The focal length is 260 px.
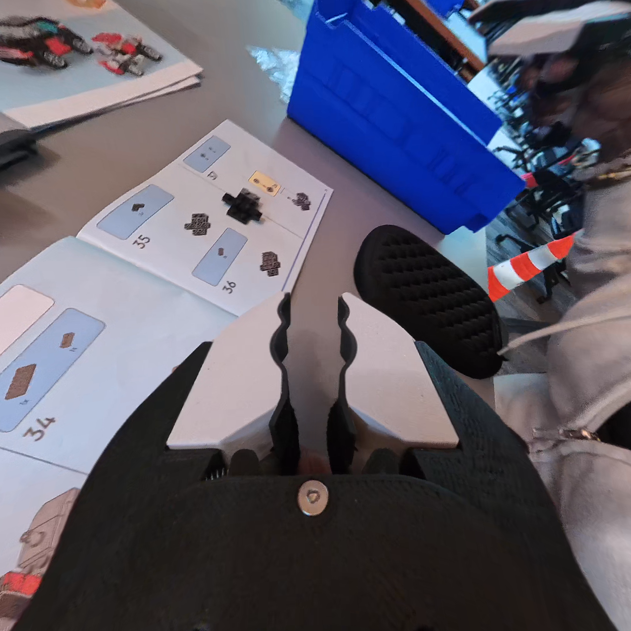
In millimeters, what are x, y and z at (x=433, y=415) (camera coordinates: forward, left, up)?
(68, -30, -26)

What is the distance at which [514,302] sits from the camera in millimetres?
2022

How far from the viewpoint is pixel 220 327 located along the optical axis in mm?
167

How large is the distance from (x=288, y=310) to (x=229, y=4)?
544 millimetres

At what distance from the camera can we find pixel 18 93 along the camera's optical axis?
172 millimetres

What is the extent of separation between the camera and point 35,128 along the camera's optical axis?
0.547 ft

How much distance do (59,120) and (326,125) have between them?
246 mm

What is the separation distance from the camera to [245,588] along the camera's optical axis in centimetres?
3.9

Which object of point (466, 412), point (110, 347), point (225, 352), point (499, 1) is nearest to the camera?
point (466, 412)

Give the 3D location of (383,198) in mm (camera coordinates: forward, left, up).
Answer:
(339, -87, 149)

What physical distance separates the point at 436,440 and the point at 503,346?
29.0cm

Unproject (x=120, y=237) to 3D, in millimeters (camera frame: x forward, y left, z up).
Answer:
(163, 120, 48)

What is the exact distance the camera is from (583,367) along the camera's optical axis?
0.213m

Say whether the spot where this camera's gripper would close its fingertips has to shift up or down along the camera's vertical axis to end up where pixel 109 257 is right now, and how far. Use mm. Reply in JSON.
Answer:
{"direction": "up", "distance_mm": 24}

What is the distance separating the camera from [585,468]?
0.595 ft

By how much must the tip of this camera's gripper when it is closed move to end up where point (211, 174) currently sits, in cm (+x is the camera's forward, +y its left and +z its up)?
(7.9, 8.7, 10.9)

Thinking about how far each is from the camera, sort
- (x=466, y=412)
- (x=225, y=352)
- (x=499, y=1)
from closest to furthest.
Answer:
(x=466, y=412)
(x=225, y=352)
(x=499, y=1)

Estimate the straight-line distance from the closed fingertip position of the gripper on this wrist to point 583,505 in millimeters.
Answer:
222

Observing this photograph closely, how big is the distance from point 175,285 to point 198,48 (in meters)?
0.315

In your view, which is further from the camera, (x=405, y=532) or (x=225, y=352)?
(x=225, y=352)

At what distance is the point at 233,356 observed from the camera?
0.088 metres

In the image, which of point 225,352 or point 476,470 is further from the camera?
point 225,352

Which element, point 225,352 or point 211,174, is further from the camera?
point 211,174

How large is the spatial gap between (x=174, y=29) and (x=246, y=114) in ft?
0.435

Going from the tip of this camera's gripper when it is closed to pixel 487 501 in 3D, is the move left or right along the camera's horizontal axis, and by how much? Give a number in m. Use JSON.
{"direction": "right", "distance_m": 0.034}

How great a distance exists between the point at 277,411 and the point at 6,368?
13.3 centimetres

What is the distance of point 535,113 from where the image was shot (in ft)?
0.869
